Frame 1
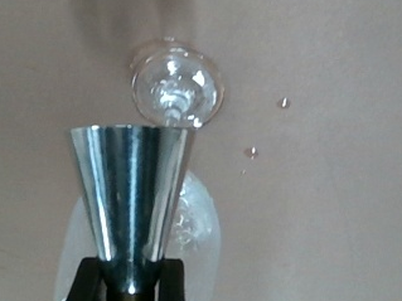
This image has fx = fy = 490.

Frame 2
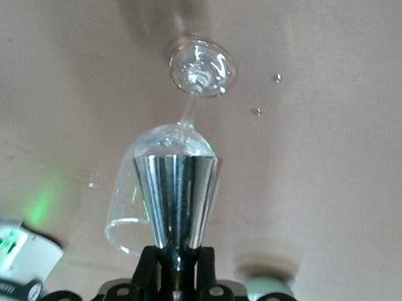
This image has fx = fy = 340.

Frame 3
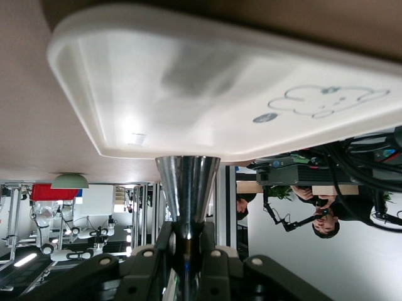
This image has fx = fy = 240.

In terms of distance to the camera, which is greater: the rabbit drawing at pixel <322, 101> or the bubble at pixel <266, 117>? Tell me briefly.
The more distant is the bubble.
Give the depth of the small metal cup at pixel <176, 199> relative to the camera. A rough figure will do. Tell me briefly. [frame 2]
Somewhere near 6 inches.
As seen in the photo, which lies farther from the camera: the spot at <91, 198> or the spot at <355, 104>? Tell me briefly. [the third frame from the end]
The spot at <355, 104>, I'd say.
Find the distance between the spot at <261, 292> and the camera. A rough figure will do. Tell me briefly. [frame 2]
Maybe 27 inches.
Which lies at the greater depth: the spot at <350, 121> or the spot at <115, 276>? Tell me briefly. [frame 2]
The spot at <115, 276> is further.
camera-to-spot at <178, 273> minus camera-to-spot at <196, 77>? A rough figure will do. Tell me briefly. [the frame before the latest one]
-8 inches, approximately.
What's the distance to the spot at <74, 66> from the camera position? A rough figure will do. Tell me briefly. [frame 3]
I'd say 4 inches.
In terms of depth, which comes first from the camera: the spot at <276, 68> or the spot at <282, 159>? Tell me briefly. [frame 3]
It's the spot at <276, 68>.
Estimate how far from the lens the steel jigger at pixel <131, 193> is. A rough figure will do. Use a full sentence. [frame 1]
The camera is 5 inches from the steel jigger at pixel <131, 193>.
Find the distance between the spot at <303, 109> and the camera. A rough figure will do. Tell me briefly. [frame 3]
Estimated at 7 inches.
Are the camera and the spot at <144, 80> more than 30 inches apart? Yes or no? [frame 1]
no
